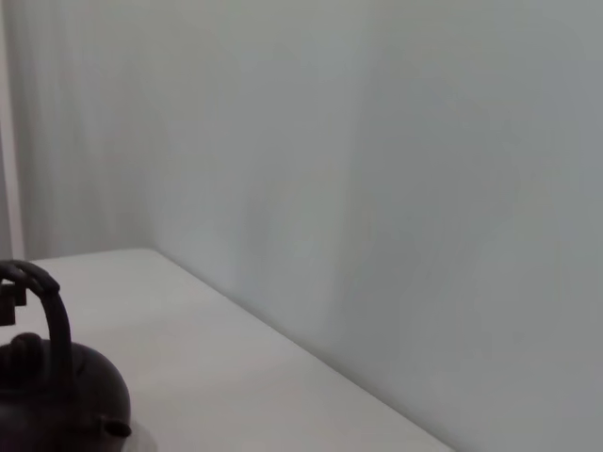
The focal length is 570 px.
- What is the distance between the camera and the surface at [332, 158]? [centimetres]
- 53.3 centimetres.
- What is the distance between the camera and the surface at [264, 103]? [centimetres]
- 60.4 centimetres.
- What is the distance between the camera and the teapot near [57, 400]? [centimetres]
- 36.9 centimetres.
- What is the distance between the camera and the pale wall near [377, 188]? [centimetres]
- 49.3 centimetres.
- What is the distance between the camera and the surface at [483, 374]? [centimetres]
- 43.4 centimetres.
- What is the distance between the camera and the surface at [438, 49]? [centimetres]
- 42.6 centimetres.
